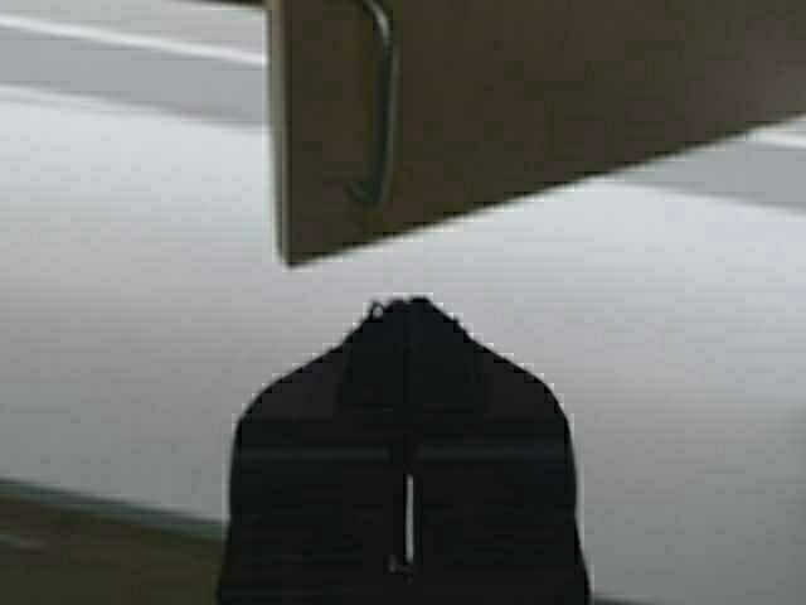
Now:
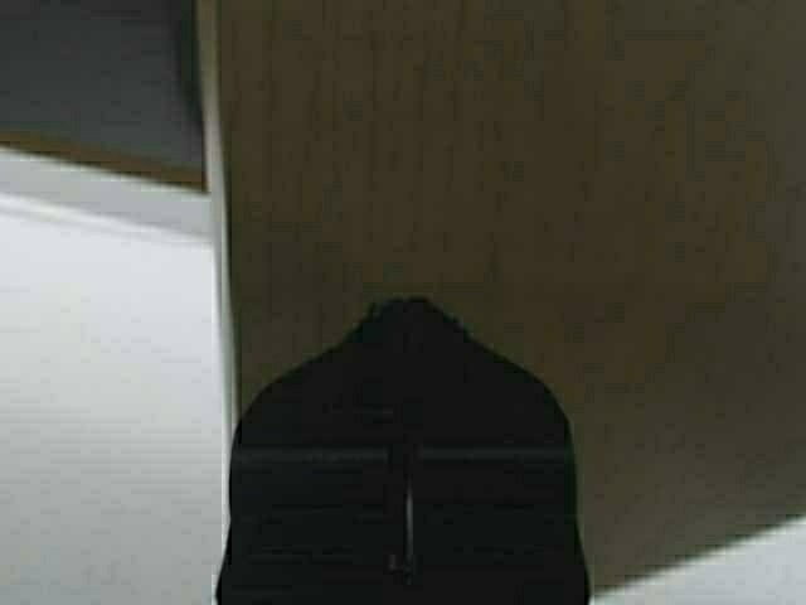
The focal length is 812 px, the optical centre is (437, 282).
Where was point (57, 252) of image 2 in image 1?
[57, 109]
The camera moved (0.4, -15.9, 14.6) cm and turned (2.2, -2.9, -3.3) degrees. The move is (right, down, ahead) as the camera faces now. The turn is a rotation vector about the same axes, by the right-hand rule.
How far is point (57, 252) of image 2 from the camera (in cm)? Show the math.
In image 1: (57, 109)
Lens distortion: small
Corrected for the turn = (57, 109) rotated by (-2.2, 2.9, 3.3) degrees = (118, 125)
Parallax in y = 125 − 252 = -127 px
Pixels from centre = 125 − 282 = -157 px
Depth = (focal length × move down − pixels from centre × move ahead) ÷ parallax = (812 × (-15.9) − (-157) × 14.6) ÷ (-127) = (-12910.8 − (-2292.2)) ÷ (-127) = -10618.6 ÷ (-127) = 83.6 cm
